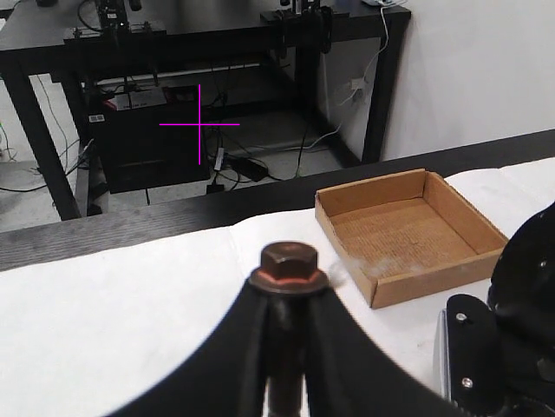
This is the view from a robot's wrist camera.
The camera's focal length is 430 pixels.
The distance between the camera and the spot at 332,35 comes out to 4 ft.
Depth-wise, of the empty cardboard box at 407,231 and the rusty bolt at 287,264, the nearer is the rusty bolt.
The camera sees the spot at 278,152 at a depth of 7 ft.
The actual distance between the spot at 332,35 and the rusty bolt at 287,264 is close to 4 ft.
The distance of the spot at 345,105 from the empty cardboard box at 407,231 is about 5 ft.
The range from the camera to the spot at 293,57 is 8 ft.
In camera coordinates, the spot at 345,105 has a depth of 6 ft.
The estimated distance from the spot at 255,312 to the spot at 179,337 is 1 ft.
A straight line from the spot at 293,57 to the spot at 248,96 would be 1 ft long.
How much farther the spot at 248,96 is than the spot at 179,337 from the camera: 7 ft.
